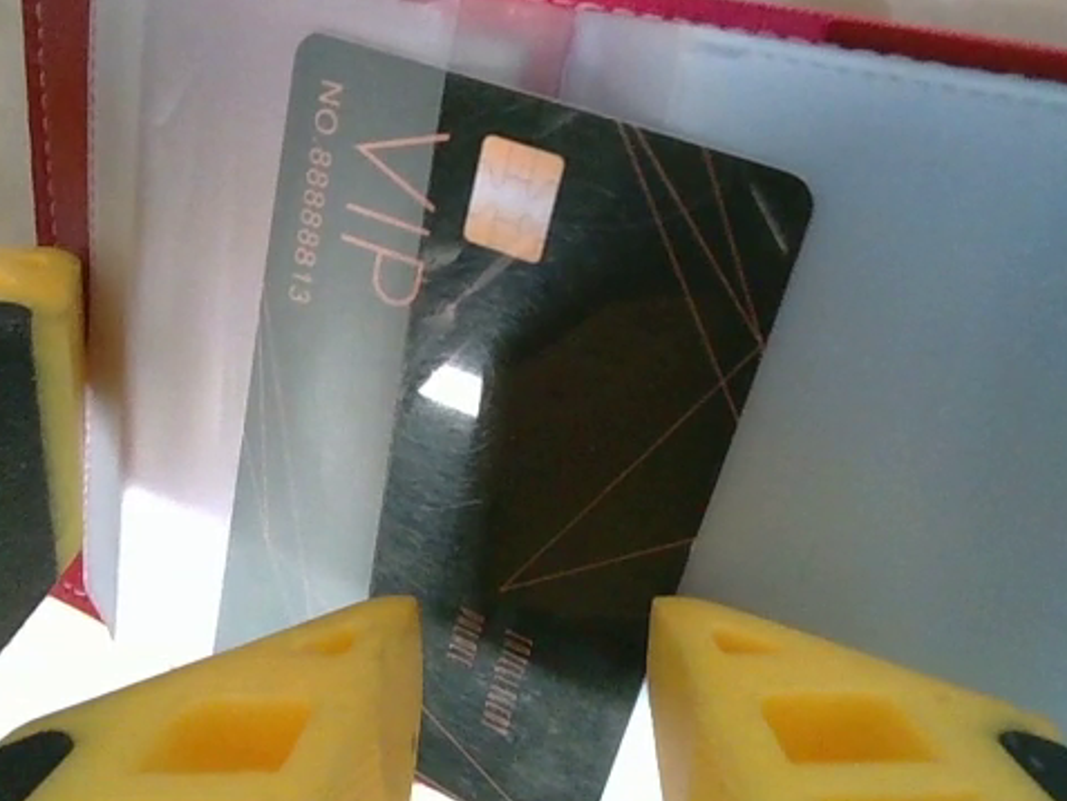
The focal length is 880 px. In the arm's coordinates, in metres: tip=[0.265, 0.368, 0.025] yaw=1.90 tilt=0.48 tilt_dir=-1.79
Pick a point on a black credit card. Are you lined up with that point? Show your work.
Black credit card: at (576, 410)
Going straight down, the gripper lands at: (561, 605)
Gap right in the image ~ 0.002 m
Gap up in the image ~ 0.024 m
Image right, in the arm's axes = (cos(yaw), sin(yaw)) = (cos(1.90), sin(1.90)) = (-0.323, 0.946)
Image up, in the arm's axes = (-sin(yaw), cos(yaw)) = (-0.946, -0.323)
Move = gap right * image right + gap up * image up = 0.002 * (-0.323, 0.946) + 0.024 * (-0.946, -0.323) = (-0.023, -0.006) m
Target = tip + move = (0.265, 0.368) + (-0.023, -0.006) = (0.242, 0.362) m
Length of the move = sqrt((-0.023)**2 + (-0.006)**2) = 0.024 m
Lined up (within 0.02 m)? 0.024 >= 0.02, so no
